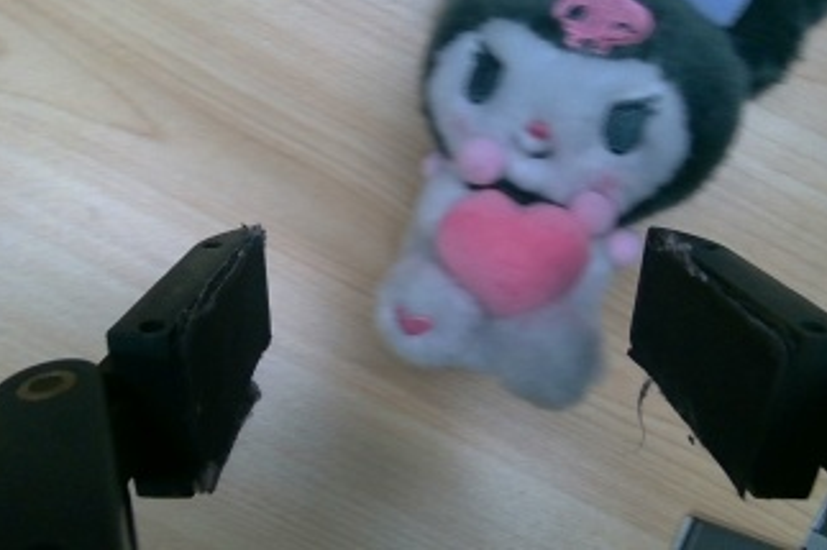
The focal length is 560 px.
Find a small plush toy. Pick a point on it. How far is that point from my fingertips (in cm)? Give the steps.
Where the fingertips would meet: at (449, 285), depth: about 11.2 cm
Small plush toy: at (613, 39), depth: about 10.8 cm
Ahead = object depth - fingertip depth = 10.8 - 11.2 = -0.4 cm
Right of the fingertips: about 3.2 cm
Down from the fingertips: about -4.8 cm
Straight-line distance = sqrt(ahead^2 + right^2 + down^2) = sqrt((-0.4)^2 + 3.2^2 + (-4.8)^2) = 5.8 cm
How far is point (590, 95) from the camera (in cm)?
10.8
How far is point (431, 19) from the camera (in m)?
0.156
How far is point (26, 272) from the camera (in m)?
0.157
